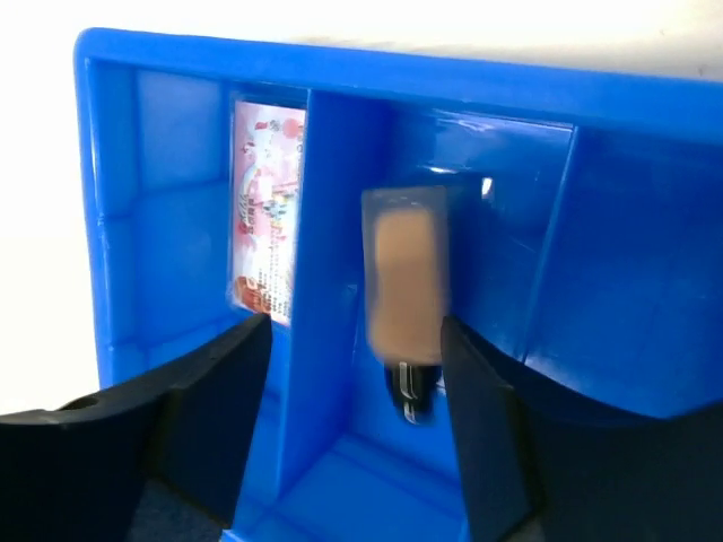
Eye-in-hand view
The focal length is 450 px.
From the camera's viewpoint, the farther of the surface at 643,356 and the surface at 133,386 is the surface at 643,356.
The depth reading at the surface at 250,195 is 220 millimetres.
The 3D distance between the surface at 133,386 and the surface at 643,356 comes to 171 millimetres.
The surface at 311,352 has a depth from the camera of 195 millimetres.
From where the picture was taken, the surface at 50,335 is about 388 millimetres away.
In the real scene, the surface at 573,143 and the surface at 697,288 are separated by 67 millimetres, point to point.
